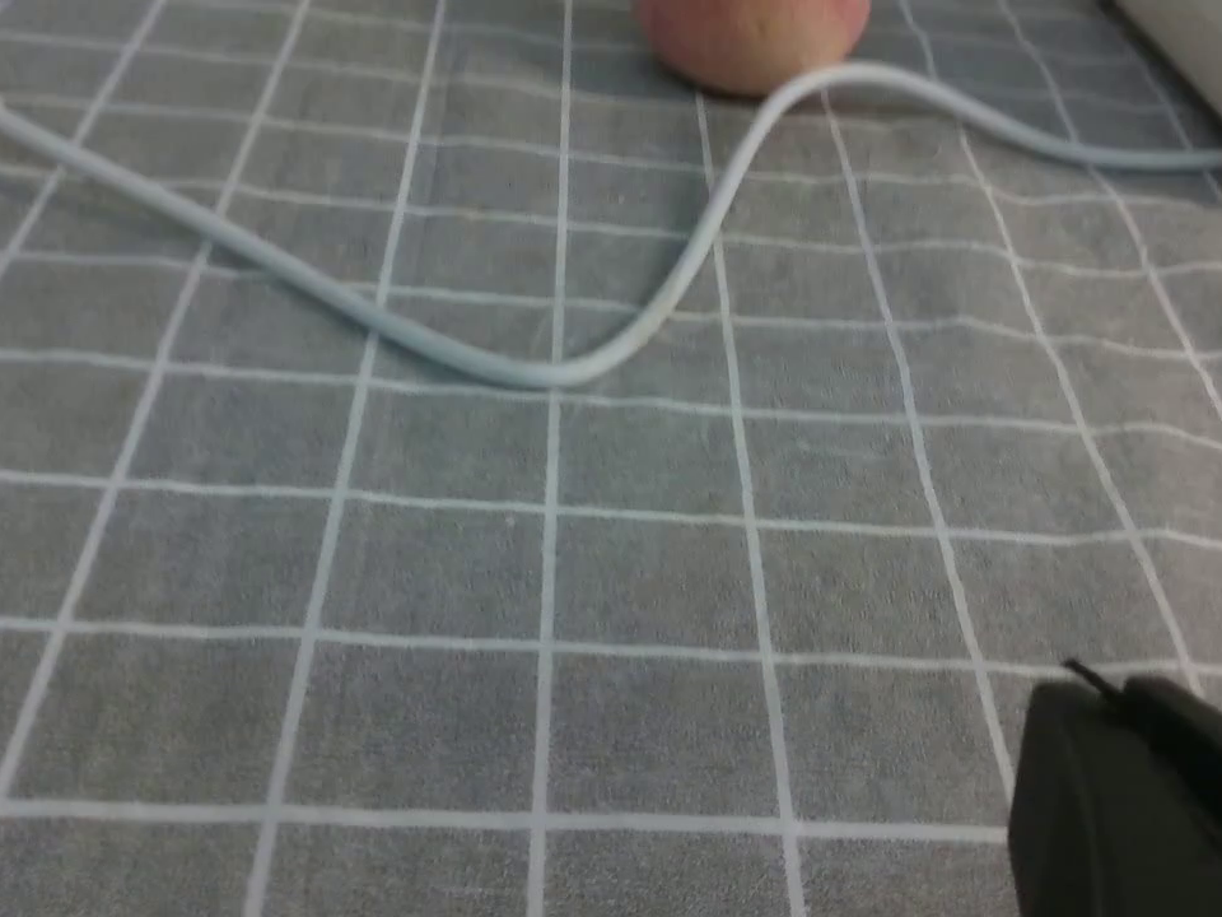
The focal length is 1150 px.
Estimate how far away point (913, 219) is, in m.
0.382
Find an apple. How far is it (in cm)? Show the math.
Pixel: (741, 46)
Opposite edges: (653, 48), (850, 48)
Apparent span = 850 - 653 = 197 px
Real span ≈ 6.8 cm
Depth = focal length × real span / apparent span = 1150 × 6.8 / 197 = 39.7 cm
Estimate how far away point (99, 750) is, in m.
0.196
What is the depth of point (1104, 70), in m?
0.504
